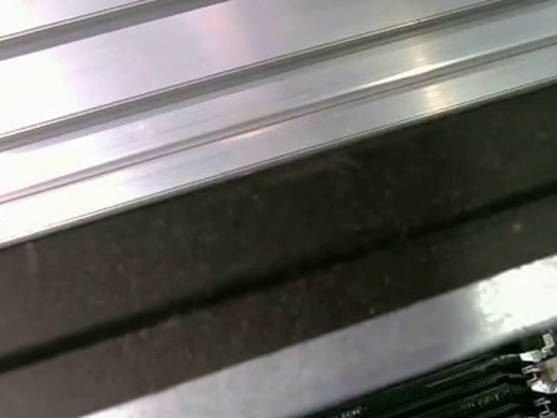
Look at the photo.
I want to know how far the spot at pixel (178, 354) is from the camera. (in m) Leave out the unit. 0.043
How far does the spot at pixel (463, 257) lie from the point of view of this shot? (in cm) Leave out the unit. 4.4
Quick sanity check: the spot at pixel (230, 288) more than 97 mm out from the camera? no
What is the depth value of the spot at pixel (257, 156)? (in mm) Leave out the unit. 232
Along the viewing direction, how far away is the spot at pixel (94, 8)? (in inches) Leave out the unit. 9.6
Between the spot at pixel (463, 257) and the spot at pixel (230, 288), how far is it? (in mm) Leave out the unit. 18
